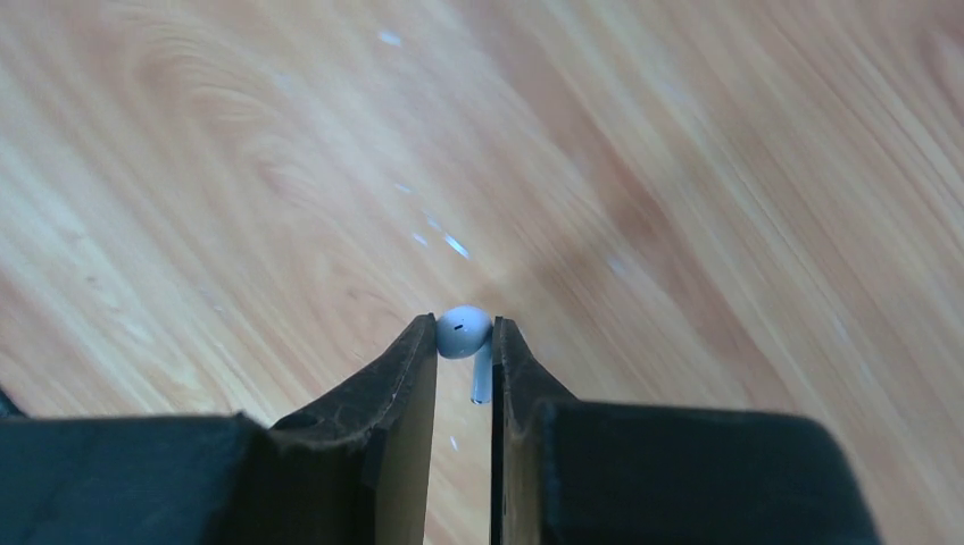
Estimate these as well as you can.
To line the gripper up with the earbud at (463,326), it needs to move 2 millimeters right.
